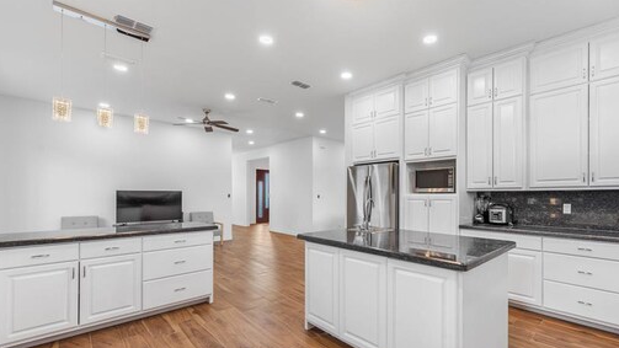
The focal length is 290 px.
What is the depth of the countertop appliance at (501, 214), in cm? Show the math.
Edge pixels: (486, 214), (513, 214)
Actual size ≈ 30.6 cm
Apparent size = 513 − 486 = 27 px
Depth = focal length × actual size ÷ apparent size = 290 × 30.6 ÷ 27 = 328.7 cm
